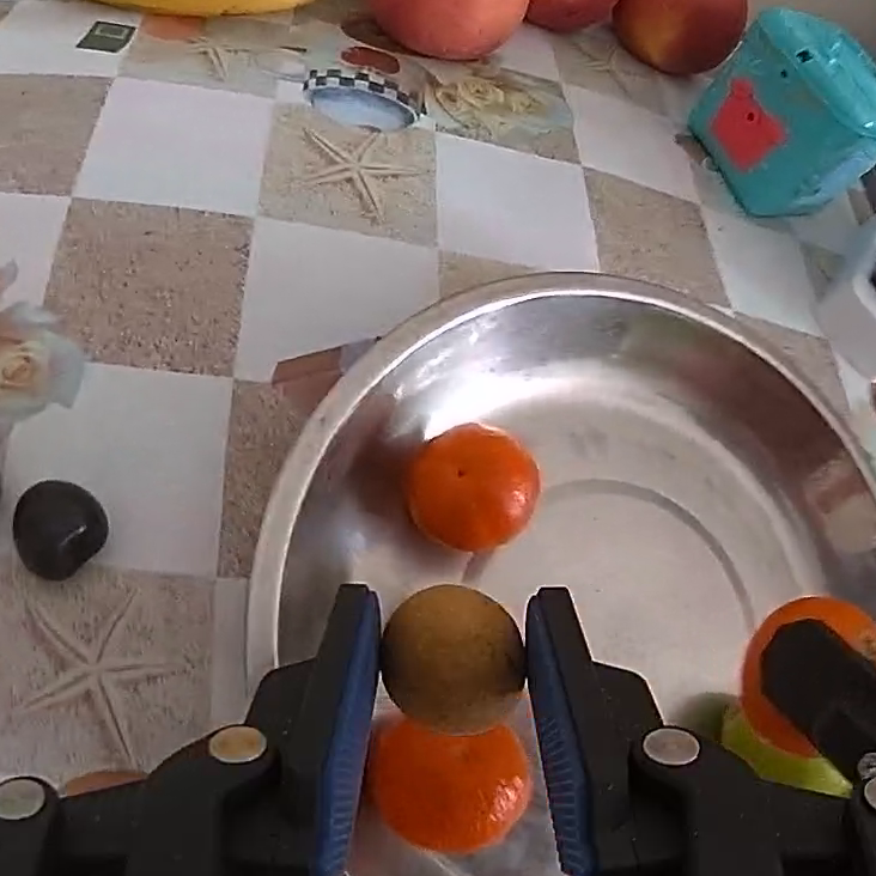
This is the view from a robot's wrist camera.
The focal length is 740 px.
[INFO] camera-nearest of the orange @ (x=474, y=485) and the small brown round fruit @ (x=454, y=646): The small brown round fruit.
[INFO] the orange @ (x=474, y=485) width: 1.4 inches.
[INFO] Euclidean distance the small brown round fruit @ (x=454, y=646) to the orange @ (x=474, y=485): 3.4 inches.
